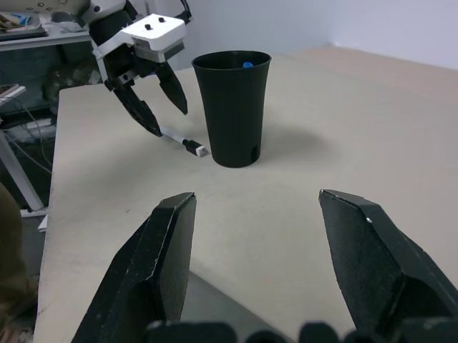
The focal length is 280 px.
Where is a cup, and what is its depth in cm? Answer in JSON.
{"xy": [232, 106], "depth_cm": 26.2}
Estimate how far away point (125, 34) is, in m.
0.253
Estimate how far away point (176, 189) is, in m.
0.287
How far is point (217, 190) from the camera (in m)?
0.285
